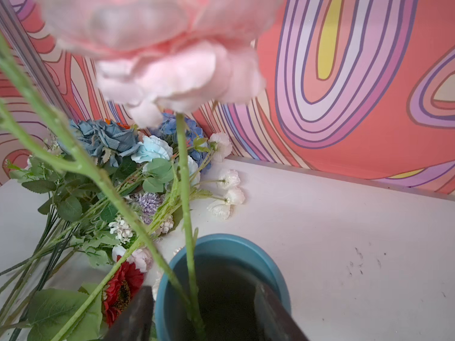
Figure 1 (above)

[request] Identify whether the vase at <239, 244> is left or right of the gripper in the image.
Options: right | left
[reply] right
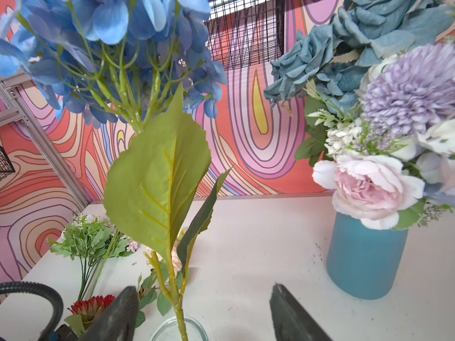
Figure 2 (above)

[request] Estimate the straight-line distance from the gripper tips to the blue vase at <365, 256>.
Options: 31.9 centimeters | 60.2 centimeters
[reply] 31.9 centimeters
